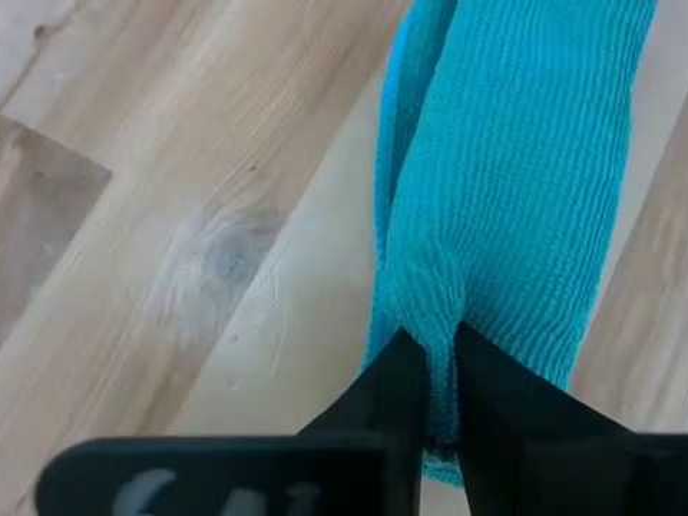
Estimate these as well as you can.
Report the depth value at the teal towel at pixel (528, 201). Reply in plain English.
Approximately 10.7 cm.
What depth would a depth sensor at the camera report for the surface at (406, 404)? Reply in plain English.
It's roughly 6.5 cm from the lens.
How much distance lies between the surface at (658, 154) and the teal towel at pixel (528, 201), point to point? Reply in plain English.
My estimate is 5.5 cm.
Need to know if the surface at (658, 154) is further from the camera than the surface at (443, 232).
yes
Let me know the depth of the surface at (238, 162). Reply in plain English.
Approximately 12.0 cm.
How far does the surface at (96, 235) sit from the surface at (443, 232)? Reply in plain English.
About 8.2 cm apart.
